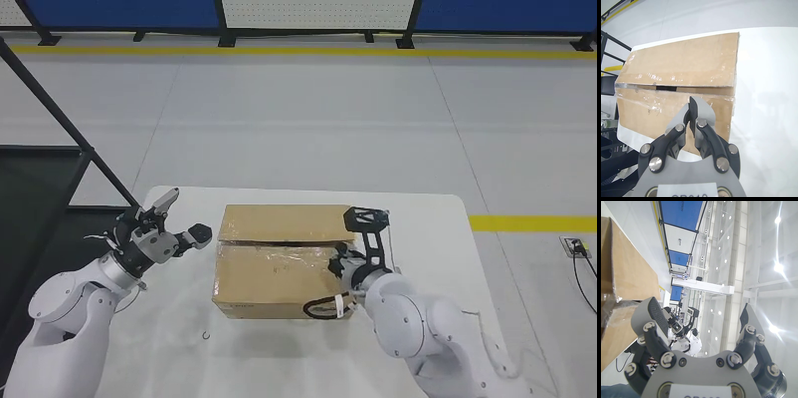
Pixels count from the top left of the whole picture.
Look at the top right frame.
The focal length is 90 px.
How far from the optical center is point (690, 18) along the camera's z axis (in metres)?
1.151

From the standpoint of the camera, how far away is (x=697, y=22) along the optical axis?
110.8 cm

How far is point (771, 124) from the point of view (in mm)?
272

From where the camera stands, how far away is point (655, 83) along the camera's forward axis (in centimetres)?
18.4

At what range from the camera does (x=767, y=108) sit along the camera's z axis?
0.279m

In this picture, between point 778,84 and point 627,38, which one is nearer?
point 778,84

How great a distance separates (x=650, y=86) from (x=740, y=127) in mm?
294

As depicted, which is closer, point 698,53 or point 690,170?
point 690,170

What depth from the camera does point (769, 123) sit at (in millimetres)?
274

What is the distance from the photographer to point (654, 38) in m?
1.281

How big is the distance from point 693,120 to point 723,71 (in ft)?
0.318

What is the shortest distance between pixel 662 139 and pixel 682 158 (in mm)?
334

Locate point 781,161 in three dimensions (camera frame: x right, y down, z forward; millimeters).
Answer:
(239, 183, 254)

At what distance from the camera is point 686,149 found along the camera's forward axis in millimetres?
181

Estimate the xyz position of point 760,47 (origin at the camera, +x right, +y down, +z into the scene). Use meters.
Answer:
(0.206, -0.171, 0.302)

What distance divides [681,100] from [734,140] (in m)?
0.234

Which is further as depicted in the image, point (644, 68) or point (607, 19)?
point (607, 19)
